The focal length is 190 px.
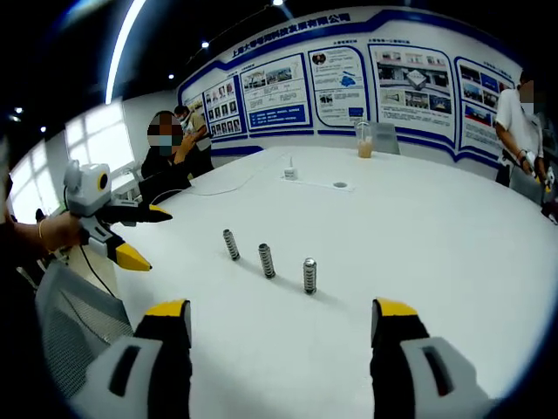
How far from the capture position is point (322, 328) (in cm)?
18.1

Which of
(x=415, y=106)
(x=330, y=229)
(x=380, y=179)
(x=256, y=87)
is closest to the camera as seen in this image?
(x=330, y=229)

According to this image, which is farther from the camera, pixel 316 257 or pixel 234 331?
pixel 316 257

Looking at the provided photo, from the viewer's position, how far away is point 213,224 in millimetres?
418

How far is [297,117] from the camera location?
2.239 m

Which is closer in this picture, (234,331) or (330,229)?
(234,331)

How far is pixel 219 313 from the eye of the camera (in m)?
0.211

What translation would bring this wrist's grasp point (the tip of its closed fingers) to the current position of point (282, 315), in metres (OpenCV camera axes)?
(-0.004, 0.062, 0.079)

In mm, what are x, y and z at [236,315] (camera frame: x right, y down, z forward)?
(-59, 130, 208)

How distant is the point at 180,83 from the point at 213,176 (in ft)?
14.965

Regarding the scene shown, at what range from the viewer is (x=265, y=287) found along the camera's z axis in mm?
247

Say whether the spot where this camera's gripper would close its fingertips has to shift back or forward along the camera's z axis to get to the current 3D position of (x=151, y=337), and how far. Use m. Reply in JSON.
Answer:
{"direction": "back", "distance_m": 0.067}

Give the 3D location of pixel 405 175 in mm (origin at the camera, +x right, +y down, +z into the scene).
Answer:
(465, -153, 564)

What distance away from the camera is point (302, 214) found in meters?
0.409

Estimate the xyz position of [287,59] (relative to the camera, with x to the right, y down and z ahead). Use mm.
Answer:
(69, -2082, 1792)

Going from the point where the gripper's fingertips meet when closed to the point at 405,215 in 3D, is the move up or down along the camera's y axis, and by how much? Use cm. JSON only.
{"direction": "up", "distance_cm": 6.3}

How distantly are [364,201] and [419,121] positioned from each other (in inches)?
72.85

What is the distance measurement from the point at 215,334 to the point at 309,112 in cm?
247.2

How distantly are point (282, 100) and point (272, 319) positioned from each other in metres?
2.653

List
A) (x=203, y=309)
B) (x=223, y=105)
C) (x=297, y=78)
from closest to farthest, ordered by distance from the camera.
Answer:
(x=203, y=309) < (x=297, y=78) < (x=223, y=105)

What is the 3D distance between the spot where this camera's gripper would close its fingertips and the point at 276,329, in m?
0.097

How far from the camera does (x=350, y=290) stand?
0.222 metres

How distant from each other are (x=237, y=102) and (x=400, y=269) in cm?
327.8

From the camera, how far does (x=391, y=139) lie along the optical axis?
54.28 inches

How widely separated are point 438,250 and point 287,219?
1.055 feet

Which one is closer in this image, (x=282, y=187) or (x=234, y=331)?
(x=234, y=331)

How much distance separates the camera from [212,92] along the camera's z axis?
2797 mm
